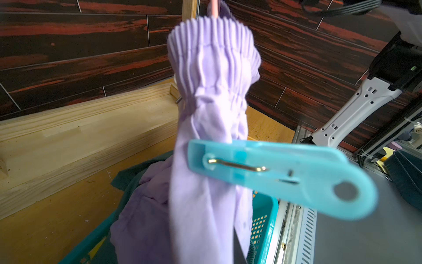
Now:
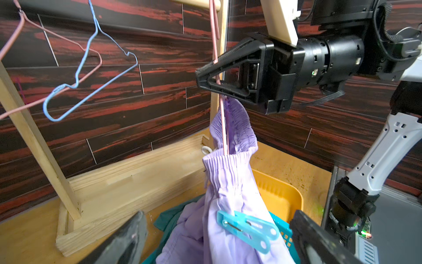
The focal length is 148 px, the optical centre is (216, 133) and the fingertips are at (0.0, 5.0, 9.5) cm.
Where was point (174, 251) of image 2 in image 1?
[136, 214]
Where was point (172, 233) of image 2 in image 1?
[133, 193]
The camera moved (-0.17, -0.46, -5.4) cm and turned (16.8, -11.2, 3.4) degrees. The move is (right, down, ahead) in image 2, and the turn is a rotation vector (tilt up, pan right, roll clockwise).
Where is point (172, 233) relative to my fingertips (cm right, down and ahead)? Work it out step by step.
In image 1: (133, 193)
Lens distortion: small, but non-square pixels can throw off triangulation
Depth ~ 25.9 cm
Right of the camera ~ -7.6 cm
Down from the camera ~ 16.3 cm
From the fingertips = (right, down, depth) - fingertips = (-7.6, 16.3, 25.9) - (0.0, 5.0, 9.5) = (-7.6, 11.3, 16.4) cm
Is that point where the fingertips would close? no
